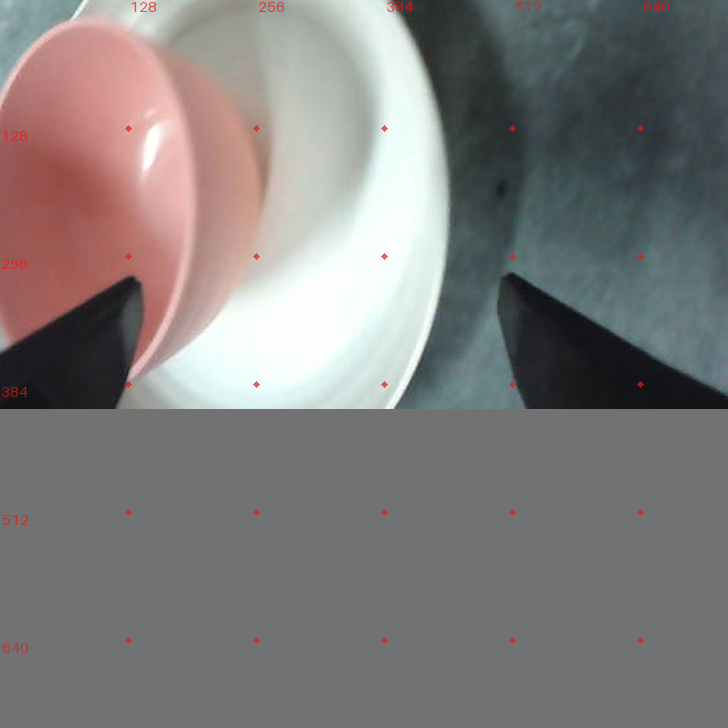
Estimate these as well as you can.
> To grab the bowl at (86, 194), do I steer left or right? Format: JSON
{"answer": "left"}
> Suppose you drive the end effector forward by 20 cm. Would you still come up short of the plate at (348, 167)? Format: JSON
{"answer": false}
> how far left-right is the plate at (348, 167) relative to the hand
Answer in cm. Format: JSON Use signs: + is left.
{"left_cm": -0.9}
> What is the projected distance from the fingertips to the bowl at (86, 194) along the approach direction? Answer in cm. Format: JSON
{"answer_cm": 12.7}
